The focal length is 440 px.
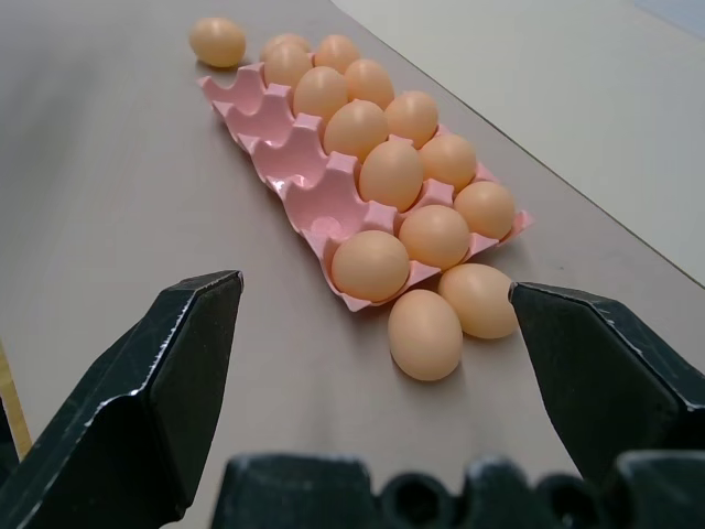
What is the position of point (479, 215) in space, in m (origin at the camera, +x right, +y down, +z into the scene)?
(0.078, -0.028, 0.256)

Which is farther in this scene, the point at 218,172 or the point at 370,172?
the point at 218,172

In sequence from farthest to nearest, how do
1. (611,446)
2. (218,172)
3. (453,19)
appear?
(453,19)
(218,172)
(611,446)

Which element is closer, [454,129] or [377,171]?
[377,171]

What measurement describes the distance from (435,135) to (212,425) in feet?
0.911

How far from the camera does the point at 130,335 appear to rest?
0.065m

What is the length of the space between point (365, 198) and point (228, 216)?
0.092 metres

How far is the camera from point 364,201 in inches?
10.58

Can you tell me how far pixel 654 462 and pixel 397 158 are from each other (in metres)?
0.231

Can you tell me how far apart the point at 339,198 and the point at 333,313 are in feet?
0.238

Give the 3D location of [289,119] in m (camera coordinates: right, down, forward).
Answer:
(-0.042, -0.105, 0.316)

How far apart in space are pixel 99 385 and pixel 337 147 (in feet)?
0.809

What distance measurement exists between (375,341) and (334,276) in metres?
0.042

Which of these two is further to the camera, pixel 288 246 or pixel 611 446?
pixel 288 246

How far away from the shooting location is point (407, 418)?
0.210m

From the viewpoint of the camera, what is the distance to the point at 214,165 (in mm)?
318

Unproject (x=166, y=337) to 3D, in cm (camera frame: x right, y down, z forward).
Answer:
(-2.6, 1.1, 6.4)

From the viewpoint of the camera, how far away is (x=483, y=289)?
228 mm

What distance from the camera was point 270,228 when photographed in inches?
11.22

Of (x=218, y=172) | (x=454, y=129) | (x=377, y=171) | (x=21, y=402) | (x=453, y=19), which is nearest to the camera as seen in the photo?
(x=21, y=402)

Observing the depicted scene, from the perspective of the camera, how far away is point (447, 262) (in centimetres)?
24.1

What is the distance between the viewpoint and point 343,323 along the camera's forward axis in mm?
244

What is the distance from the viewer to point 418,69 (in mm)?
430
